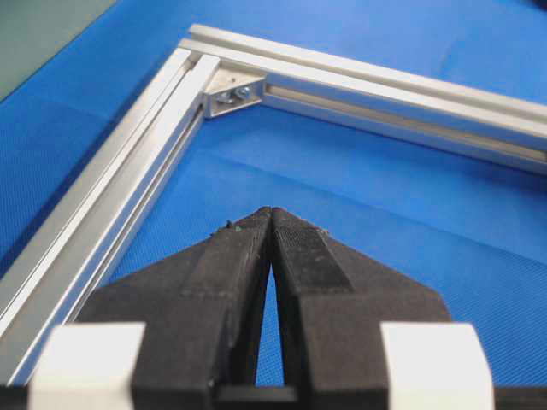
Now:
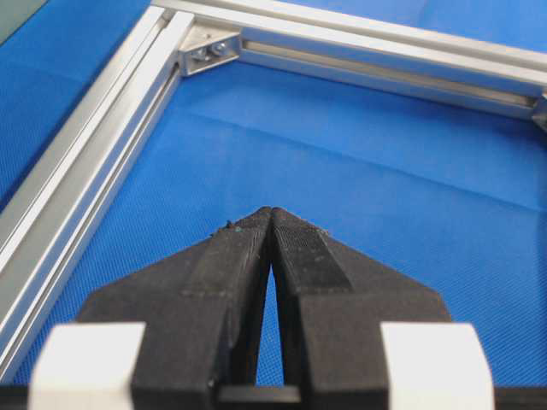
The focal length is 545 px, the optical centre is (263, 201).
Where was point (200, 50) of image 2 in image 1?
[224, 93]
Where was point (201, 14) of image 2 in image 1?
[227, 58]
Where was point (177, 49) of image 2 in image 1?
[202, 91]
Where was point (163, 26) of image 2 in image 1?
[189, 68]
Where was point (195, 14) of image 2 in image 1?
[221, 58]
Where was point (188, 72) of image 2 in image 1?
[211, 114]
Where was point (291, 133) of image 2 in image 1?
[312, 180]
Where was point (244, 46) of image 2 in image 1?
[268, 91]
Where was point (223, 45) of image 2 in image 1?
[247, 89]
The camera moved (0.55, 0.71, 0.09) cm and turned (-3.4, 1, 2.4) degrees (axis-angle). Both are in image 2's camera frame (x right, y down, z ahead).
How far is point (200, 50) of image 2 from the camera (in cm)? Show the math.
Same point in image 1: (224, 93)
Lens distortion: small
Corrected for the turn = (224, 93) rotated by (3.4, -1, -2.4) degrees = (209, 61)
Shift in y = 61 - 50 = 11 px
Pixels from centre = 61 - 201 = -140 px
Depth = (focal length * move down - pixels from centre * move ahead) / shift = (545 * 0.71 - (-140) * 0.09) / 11 = (386.95 - (-12.6)) / 11 = 399.55 / 11 = 36.3 cm
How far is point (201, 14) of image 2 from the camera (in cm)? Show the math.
Same point in image 1: (227, 58)
Lens distortion: small
Corrected for the turn = (227, 58) rotated by (3.4, -1, -2.4) degrees = (210, 25)
Shift in y = 25 - 14 = 11 px
Pixels from centre = 25 - 201 = -176 px
Depth = (focal length * move down - pixels from centre * move ahead) / shift = (545 * 0.71 - (-176) * 0.09) / 11 = (386.95 - (-15.84)) / 11 = 402.79 / 11 = 36.6 cm
